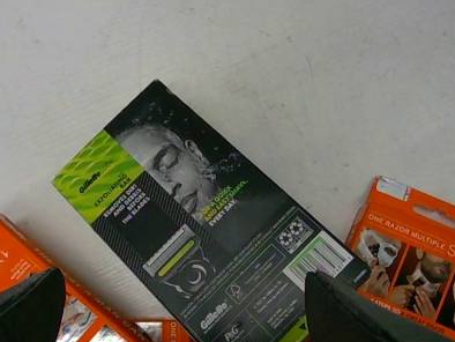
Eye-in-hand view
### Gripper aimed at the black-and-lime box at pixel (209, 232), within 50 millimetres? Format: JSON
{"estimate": false}

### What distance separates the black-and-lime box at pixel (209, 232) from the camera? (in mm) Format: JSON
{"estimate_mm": 264}

